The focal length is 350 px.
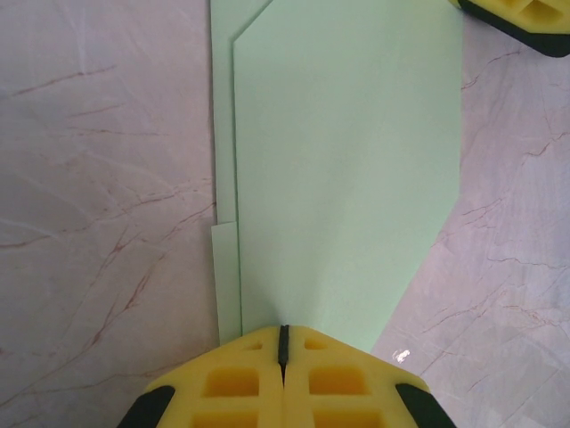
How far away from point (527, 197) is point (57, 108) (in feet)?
0.638

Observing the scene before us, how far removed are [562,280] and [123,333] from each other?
24.7cm

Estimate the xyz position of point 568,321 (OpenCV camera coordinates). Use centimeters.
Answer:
(18.7, 6.9, 22.5)

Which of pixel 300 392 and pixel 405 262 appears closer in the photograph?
pixel 300 392

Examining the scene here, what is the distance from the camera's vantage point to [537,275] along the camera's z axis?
18.8cm

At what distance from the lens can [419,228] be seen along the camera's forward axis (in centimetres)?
12.4

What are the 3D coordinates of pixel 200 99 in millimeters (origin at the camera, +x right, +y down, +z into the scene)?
(-17, -25, 75)

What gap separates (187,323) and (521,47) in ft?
0.566

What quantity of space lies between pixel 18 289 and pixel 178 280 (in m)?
0.029

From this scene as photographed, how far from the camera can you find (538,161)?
0.171 m

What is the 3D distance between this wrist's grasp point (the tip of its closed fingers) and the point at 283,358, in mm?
22

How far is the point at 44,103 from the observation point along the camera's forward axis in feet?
0.198

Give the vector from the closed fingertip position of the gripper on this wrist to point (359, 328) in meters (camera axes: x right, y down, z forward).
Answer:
(0.025, 0.002, 0.020)

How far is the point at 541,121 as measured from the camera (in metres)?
0.168

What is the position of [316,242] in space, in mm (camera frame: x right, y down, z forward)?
(10, 8, 98)

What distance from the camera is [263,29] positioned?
3.20 inches

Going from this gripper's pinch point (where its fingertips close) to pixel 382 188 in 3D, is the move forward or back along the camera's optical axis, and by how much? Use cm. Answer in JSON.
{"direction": "forward", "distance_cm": 1.8}

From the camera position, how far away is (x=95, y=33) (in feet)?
0.207

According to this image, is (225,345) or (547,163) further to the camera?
(547,163)

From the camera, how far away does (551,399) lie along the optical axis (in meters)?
0.224

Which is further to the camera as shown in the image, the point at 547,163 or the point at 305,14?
the point at 547,163

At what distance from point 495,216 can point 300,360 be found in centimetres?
12.7

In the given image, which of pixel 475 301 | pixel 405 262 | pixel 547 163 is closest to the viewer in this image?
pixel 405 262

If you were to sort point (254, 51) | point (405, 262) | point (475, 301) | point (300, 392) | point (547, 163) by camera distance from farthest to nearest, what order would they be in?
point (547, 163)
point (475, 301)
point (405, 262)
point (254, 51)
point (300, 392)

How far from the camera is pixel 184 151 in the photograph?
0.246ft

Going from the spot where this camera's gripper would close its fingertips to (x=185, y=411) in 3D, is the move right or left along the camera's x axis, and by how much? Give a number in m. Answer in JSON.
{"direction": "left", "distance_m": 0.016}

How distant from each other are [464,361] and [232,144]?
145 mm
